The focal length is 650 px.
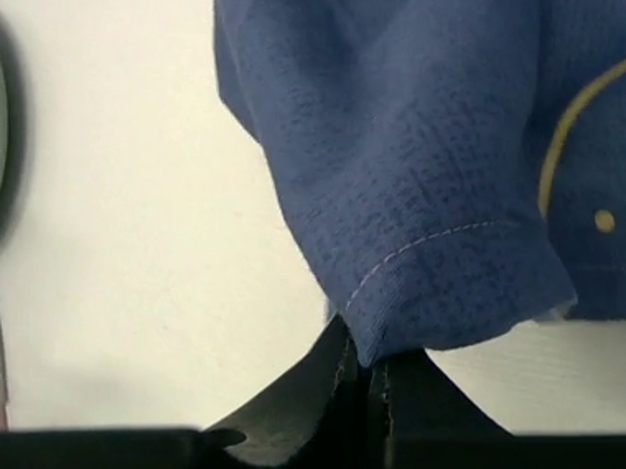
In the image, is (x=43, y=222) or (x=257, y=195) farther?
(x=43, y=222)

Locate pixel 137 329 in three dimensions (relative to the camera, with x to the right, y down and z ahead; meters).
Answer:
(-0.108, 0.060, 0.425)

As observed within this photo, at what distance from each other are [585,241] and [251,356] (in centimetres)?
19.9

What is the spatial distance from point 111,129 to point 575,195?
1.022 feet

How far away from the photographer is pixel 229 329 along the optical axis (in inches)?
14.57

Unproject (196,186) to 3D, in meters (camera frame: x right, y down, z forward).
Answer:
(-0.065, -0.027, 0.381)

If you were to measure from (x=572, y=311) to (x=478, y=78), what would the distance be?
106mm

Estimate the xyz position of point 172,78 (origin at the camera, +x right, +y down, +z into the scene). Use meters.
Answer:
(-0.081, -0.091, 0.391)

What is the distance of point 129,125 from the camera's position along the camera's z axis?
1.387ft

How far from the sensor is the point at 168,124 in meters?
0.396

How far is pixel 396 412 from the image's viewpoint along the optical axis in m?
0.082

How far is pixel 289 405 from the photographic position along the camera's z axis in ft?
0.286

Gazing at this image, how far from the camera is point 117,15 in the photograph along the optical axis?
42.5 centimetres

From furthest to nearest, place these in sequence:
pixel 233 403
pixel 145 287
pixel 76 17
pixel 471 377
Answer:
pixel 76 17 > pixel 145 287 > pixel 233 403 > pixel 471 377

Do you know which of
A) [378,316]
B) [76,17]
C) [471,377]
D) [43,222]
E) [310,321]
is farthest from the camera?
[43,222]

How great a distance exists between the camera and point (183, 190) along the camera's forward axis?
15.33 inches

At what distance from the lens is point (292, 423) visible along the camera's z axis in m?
0.080

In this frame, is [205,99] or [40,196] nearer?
[205,99]

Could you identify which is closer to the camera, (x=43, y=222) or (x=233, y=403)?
(x=233, y=403)

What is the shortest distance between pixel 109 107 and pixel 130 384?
0.177m

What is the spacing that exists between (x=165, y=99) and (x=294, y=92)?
0.219m

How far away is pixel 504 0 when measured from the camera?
0.197 meters

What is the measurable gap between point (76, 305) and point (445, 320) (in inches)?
15.47
